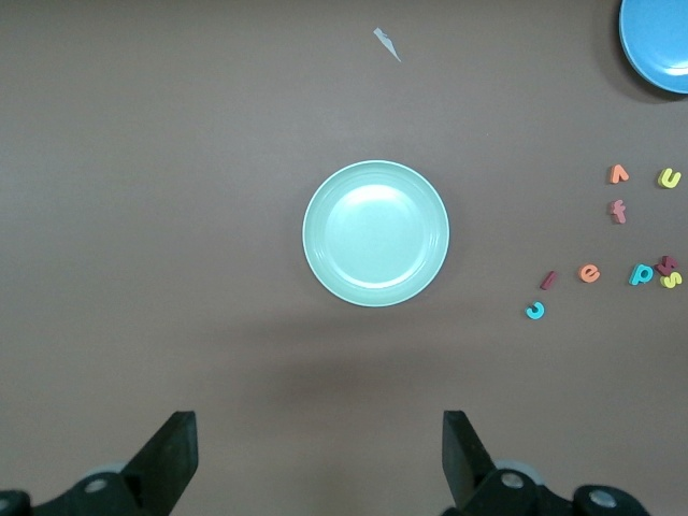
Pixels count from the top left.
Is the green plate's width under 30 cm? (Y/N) Y.
